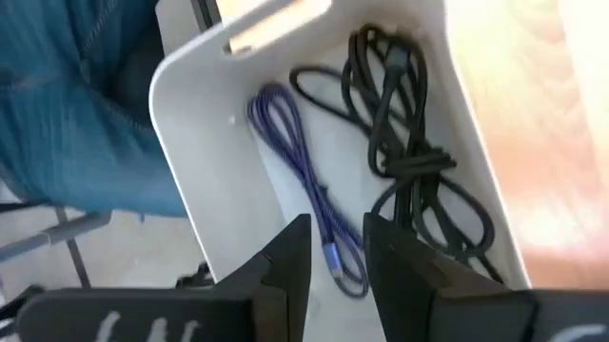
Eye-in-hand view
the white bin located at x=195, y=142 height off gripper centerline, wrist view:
up: 1.3 centimeters
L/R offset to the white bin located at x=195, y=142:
left: 7.0 centimeters
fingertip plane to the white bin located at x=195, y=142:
6.5 centimeters
